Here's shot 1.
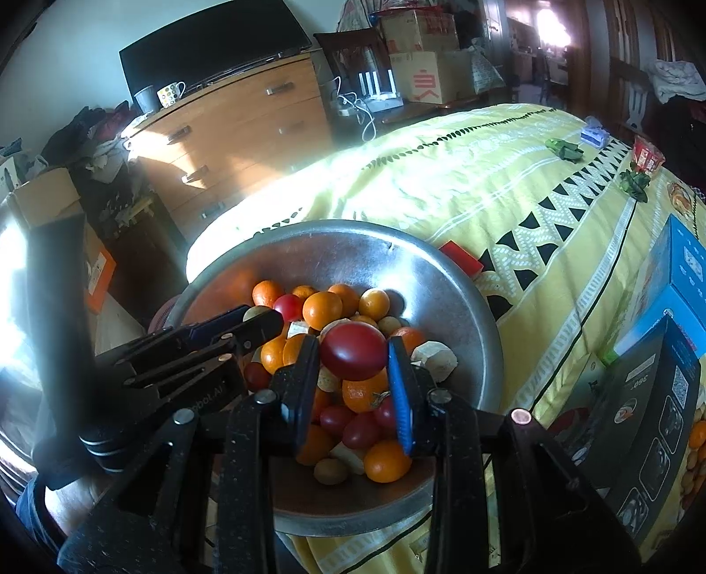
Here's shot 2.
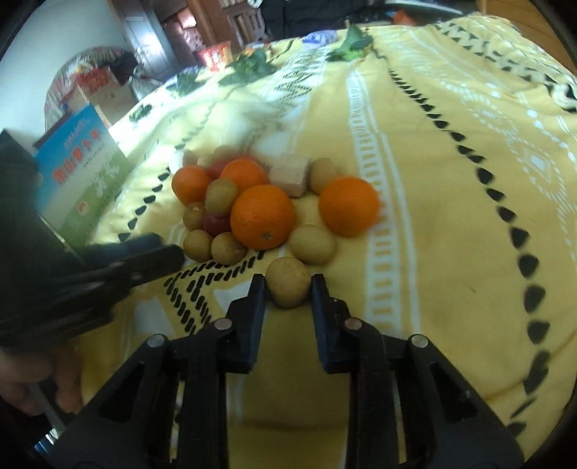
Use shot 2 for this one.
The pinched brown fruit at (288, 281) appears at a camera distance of 11 cm.
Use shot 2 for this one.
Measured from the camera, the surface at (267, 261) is 14 cm away.
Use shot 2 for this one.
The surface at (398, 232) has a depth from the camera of 11 cm.
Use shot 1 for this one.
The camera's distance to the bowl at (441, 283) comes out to 24 cm.
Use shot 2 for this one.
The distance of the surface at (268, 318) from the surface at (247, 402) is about 5 cm.
